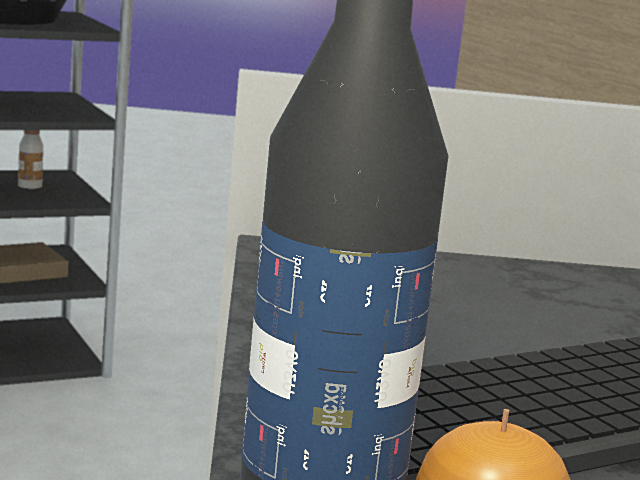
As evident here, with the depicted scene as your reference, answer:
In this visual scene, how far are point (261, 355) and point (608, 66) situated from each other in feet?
14.747

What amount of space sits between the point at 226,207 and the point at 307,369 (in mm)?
3137

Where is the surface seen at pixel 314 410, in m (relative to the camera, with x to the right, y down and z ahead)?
(-0.002, 0.071, 0.521)

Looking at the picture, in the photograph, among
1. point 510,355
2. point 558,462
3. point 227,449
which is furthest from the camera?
point 510,355

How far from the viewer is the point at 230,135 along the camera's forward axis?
4647mm

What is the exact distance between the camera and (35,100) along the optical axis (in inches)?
92.42

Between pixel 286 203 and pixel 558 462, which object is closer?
pixel 286 203

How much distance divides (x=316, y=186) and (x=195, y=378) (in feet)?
6.332

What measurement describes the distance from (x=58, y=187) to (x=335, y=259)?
193.6 centimetres

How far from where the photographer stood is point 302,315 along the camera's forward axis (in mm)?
513

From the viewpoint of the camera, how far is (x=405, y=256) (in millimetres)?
509

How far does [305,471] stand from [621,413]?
0.261m

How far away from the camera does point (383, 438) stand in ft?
1.742

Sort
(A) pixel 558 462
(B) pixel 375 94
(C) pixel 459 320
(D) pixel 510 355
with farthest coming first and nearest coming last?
(C) pixel 459 320 > (D) pixel 510 355 > (A) pixel 558 462 > (B) pixel 375 94

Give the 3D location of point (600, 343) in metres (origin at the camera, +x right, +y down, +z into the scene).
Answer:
(0.186, 0.069, 0.825)

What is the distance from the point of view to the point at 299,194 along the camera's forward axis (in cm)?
50.3

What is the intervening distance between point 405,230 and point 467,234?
0.561 m

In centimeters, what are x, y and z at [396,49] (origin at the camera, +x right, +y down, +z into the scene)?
(3.1, -7.7, 50.0)

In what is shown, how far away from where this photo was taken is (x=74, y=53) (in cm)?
244.4

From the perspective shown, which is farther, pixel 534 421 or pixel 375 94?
pixel 534 421

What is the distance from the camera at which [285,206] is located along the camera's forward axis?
50.9cm

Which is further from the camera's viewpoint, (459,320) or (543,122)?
(543,122)

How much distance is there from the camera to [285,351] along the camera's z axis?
0.521 meters
